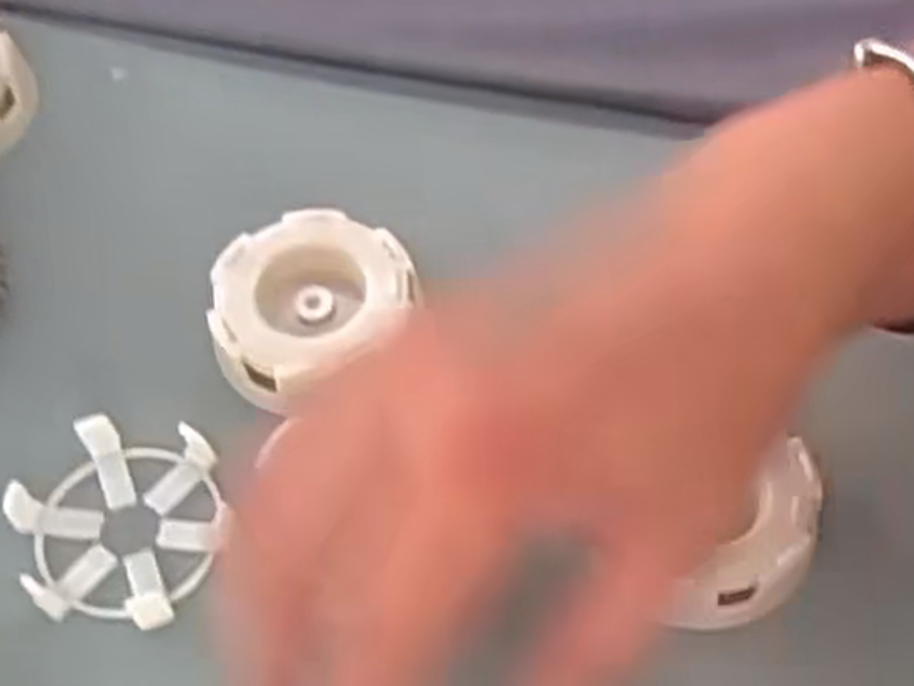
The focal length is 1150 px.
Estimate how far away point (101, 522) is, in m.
0.307
